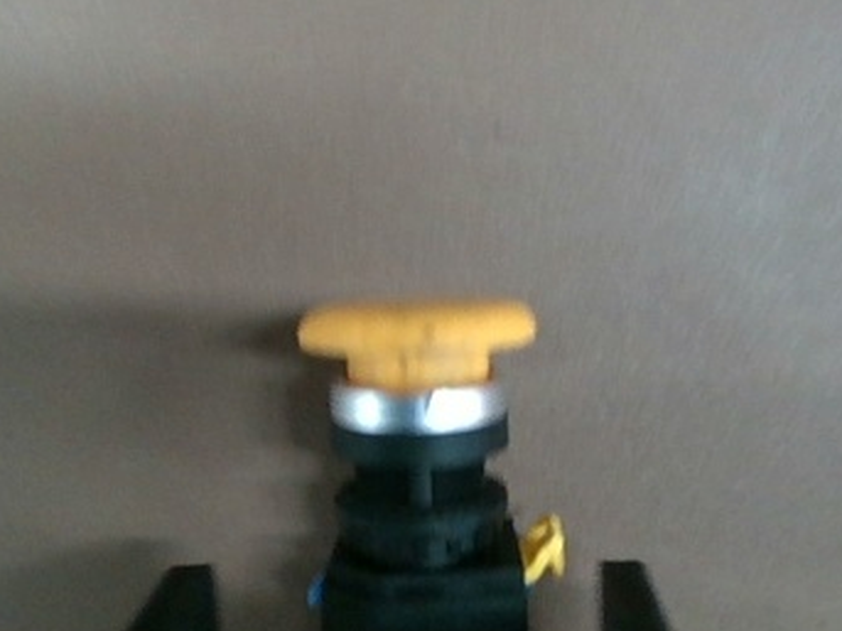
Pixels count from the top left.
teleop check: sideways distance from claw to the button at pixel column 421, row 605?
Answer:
Right by 0.3 cm
